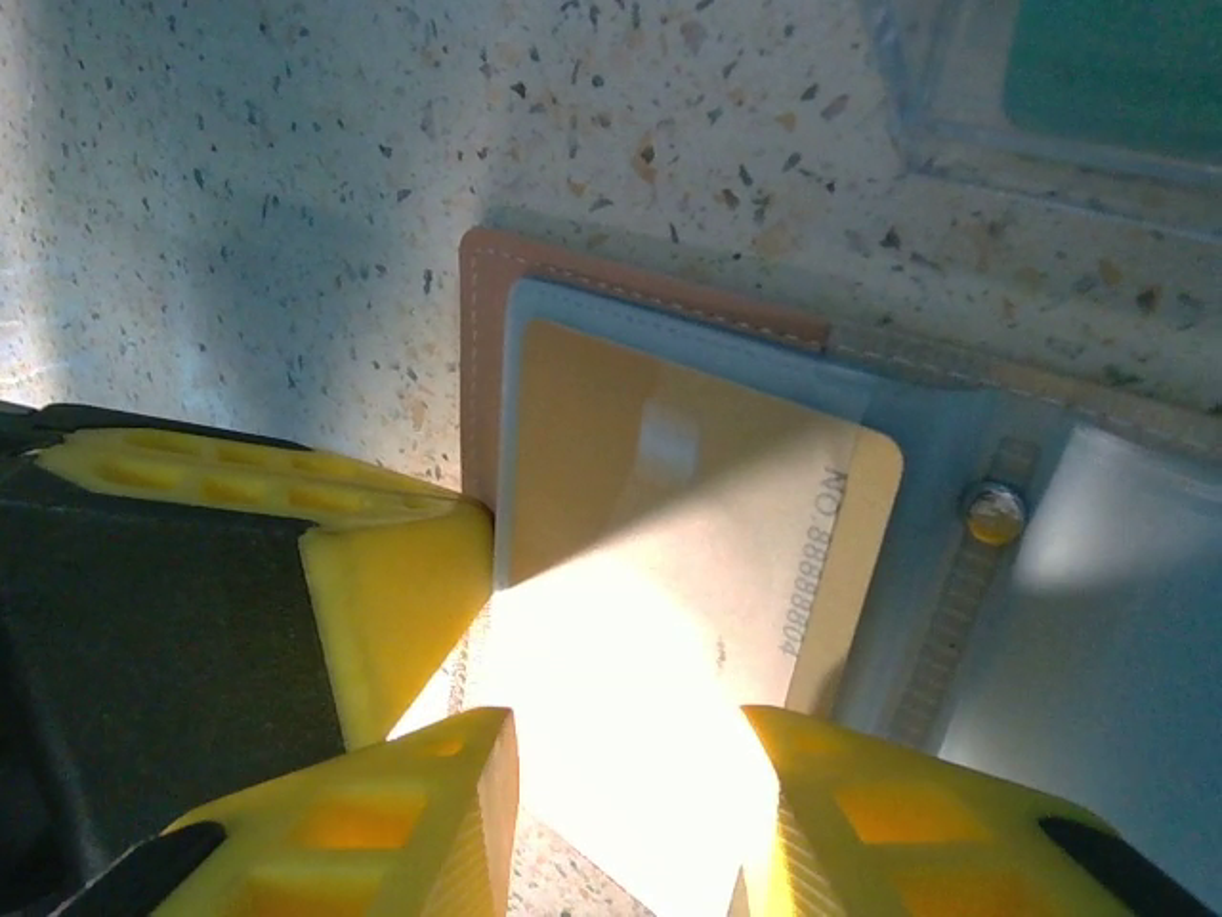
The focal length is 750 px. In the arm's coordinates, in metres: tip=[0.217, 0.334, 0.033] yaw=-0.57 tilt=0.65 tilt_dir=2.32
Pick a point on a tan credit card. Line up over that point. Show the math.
Tan credit card: pixel (697, 524)
Spot straight below the gripper: (684, 690)
Error right in the picture: about 0.002 m
Error up in the picture: about 0.026 m
Picture right, in the arm's axes = (cos(yaw), sin(yaw)) = (cos(-0.57), sin(-0.57)) = (0.842, -0.540)
Picture up, in the arm's axes = (-sin(yaw), cos(yaw)) = (0.540, 0.842)
Move = error right * picture right + error up * picture up = 0.002 * (0.842, -0.540) + 0.026 * (0.540, 0.842) = (0.016, 0.021) m
Goal = tip + move = (0.217, 0.334) + (0.016, 0.021) = (0.233, 0.355) m
Length of the move = sqrt(0.016^2 + 0.021^2) = 0.026 m
Lined up already (within 0.02 m)? 0.026 >= 0.02, so no
